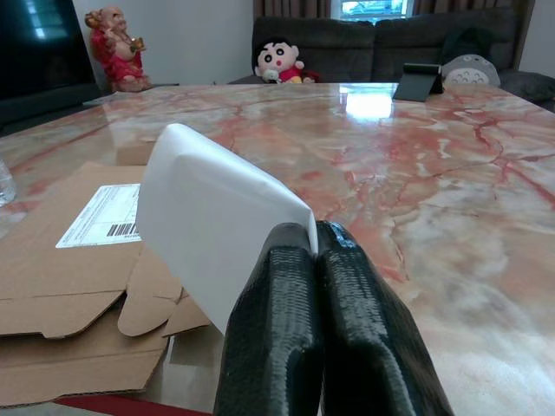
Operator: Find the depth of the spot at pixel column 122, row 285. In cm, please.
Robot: 20
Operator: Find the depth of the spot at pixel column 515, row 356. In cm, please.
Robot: 17
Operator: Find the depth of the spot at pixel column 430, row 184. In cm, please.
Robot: 34
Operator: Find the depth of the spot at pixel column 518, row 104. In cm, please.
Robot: 62
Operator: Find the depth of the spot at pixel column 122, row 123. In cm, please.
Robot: 62
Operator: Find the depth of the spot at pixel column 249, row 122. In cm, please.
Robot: 57
